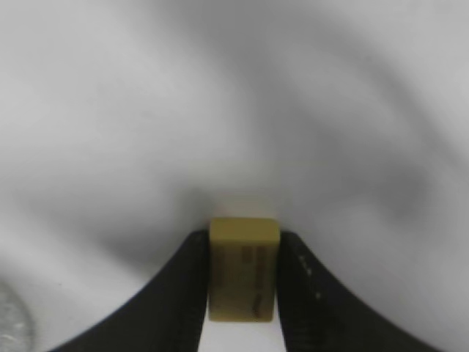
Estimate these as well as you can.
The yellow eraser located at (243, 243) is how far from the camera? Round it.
Roughly 4 inches from the viewpoint.
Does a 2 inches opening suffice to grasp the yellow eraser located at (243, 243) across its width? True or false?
true
